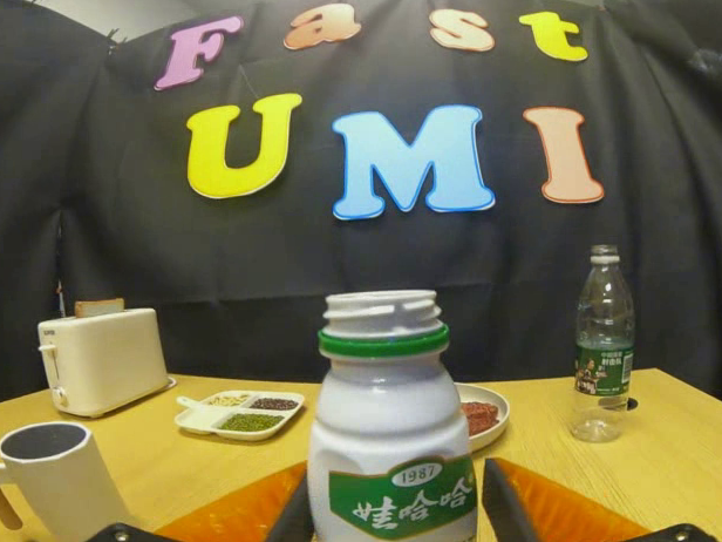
> Kindly provide the distance between the wooden table @ <702, 465> and the spot at pixel <101, 377>.
(A) 6843mm (B) 742mm (C) 1555mm (D) 3263mm
B
> What's the depth to the wooden table @ <702, 465>?
(A) 402mm (B) 792mm (C) 204mm (D) 104mm
C
> how about the spot at pixel <471, 258>, is it farther than 1100mm from the camera
(A) No (B) Yes
A
> Need the farther of the spot at pixel <101, 377> and the spot at pixel <259, 471> from the camera.
(A) the spot at pixel <259, 471> (B) the spot at pixel <101, 377>
B
